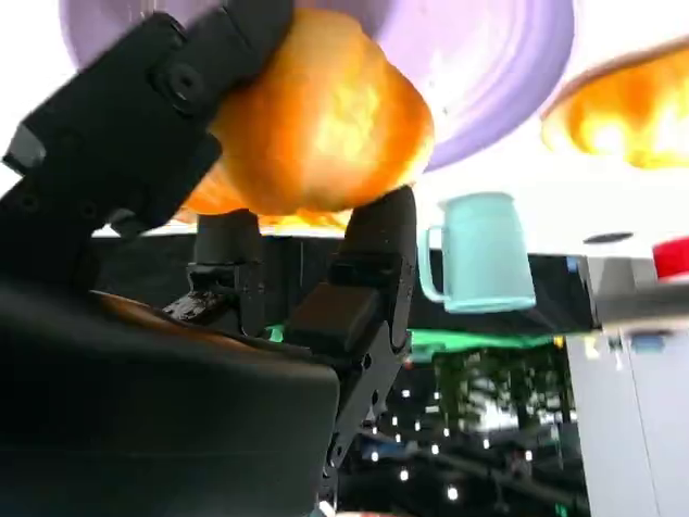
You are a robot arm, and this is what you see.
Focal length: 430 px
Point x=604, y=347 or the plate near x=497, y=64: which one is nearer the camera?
the plate near x=497, y=64

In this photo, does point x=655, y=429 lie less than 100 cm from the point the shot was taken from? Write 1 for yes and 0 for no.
0

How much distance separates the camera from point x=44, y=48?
18.0 cm

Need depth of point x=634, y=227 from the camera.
48.0 cm

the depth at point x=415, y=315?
85.2 cm

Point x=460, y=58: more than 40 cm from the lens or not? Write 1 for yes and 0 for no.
0

